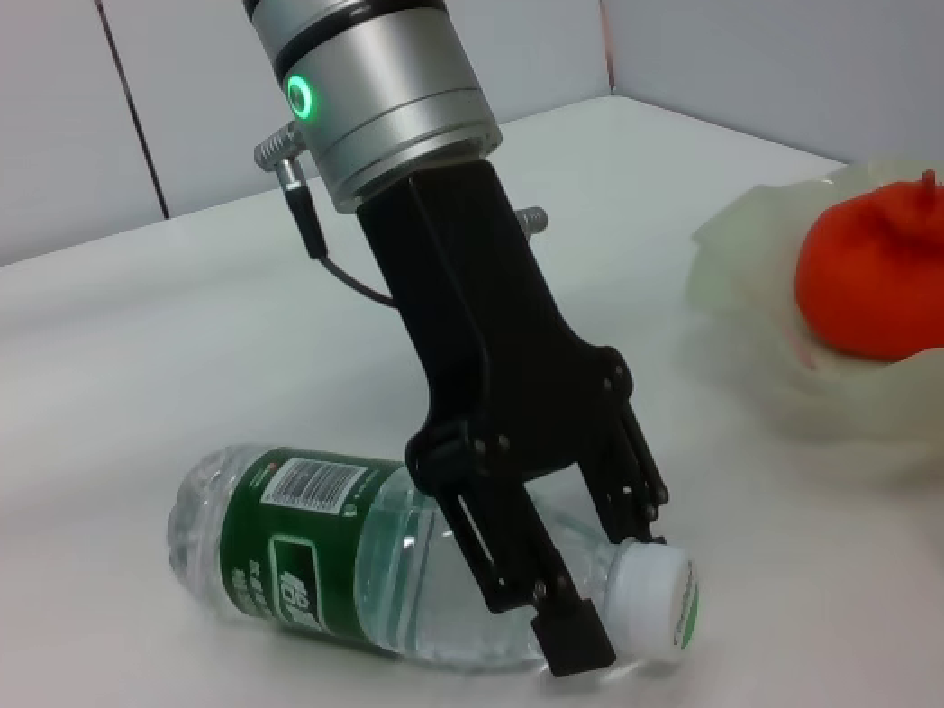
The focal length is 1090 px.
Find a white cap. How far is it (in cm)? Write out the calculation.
Location: (660, 600)
Edge pixels: (642, 656), (662, 544)
Size in the image = sqrt((662 - 642)**2 + (656 - 544)**2) = 114 px
Physical size ~ 3.2 cm
Depth = focal length * physical size / size in the image = 1090 * 3.2 / 114 = 30.6 cm
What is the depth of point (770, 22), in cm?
74.8
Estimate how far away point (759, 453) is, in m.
0.441
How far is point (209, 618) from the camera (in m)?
0.405
